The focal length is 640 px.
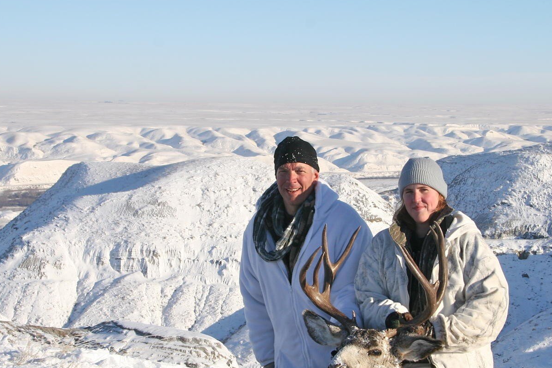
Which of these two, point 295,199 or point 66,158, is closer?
point 295,199

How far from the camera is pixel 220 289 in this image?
17893 millimetres

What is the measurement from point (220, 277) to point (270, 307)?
13816 millimetres

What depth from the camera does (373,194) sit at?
21119mm

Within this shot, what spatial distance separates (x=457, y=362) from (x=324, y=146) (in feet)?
248

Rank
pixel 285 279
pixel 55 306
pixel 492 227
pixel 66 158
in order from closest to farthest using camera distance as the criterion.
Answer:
pixel 285 279 → pixel 55 306 → pixel 492 227 → pixel 66 158

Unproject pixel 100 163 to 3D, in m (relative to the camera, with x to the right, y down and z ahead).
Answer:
(-6.51, -0.73, 24.26)

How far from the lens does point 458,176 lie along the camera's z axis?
90.0 feet

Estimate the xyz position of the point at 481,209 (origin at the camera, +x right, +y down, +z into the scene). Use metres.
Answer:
(7.66, 0.97, 23.56)

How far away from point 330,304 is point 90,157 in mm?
67400

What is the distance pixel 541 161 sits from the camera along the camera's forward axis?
25623mm

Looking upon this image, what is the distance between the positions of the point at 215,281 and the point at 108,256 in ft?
10.7

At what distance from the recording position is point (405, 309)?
3.86 meters

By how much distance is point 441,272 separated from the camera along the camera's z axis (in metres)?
3.63

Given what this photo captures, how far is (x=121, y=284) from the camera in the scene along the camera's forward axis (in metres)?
18.0

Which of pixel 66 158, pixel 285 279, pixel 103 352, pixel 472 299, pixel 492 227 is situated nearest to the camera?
pixel 472 299

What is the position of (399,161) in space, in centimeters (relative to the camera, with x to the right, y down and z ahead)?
(1295, -231, 6664)

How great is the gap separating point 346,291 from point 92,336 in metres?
4.88

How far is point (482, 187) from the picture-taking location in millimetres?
25158

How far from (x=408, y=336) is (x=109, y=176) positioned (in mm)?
20145

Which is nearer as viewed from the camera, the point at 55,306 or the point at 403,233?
the point at 403,233

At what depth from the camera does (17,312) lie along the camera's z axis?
1702cm

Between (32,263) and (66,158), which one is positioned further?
(66,158)
